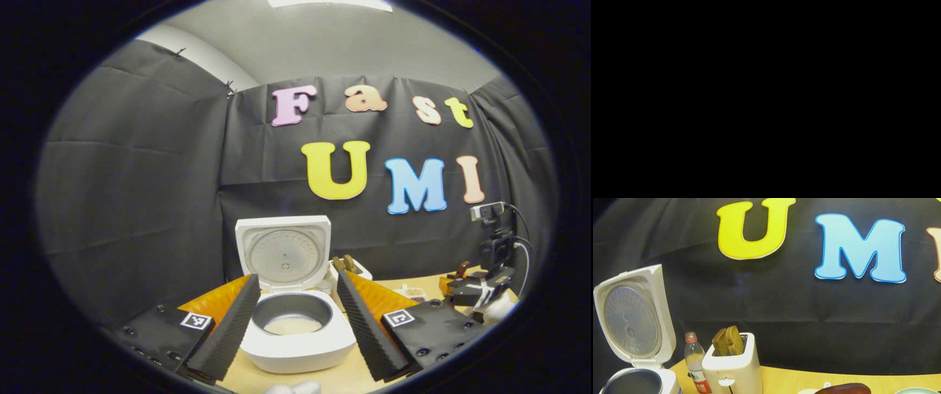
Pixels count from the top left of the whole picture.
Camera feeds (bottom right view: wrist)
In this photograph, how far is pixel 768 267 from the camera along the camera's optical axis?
648 millimetres

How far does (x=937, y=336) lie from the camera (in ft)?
1.36

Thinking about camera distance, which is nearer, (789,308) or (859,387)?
(859,387)

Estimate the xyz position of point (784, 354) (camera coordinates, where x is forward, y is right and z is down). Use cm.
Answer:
(64.5, 6.5, 26.2)

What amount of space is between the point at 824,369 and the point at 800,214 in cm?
70.0

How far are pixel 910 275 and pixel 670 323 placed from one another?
0.76m

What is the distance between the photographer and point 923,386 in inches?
11.33

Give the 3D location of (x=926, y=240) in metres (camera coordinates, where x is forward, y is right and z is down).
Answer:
(0.447, 0.595, -0.315)

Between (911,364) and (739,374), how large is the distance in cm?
65.4

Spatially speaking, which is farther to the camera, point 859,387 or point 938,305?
point 938,305

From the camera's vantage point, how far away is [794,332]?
63.0 cm

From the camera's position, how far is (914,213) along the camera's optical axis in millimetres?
459

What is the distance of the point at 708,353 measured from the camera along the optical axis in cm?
38.9

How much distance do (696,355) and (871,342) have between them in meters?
0.58

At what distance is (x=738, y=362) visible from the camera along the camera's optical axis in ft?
1.09

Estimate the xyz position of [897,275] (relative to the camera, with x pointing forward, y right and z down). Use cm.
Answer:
(50.3, 45.6, -11.4)

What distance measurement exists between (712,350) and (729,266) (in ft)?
1.34

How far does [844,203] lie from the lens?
555 millimetres

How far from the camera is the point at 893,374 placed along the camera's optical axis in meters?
0.49

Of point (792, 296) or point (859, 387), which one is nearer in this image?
point (859, 387)

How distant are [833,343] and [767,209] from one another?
664 mm
